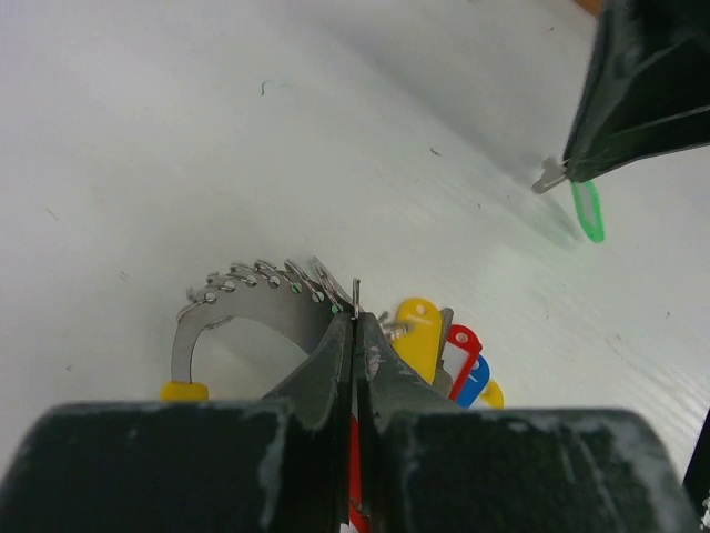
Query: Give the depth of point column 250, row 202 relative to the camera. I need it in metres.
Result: 0.216 metres
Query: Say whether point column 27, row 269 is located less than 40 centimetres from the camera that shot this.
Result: yes
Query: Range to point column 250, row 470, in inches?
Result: 1.2 inches
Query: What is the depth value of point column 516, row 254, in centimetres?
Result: 24.1 centimetres
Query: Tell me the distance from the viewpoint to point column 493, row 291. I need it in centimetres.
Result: 23.1 centimetres
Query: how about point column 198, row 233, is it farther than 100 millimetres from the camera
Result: yes
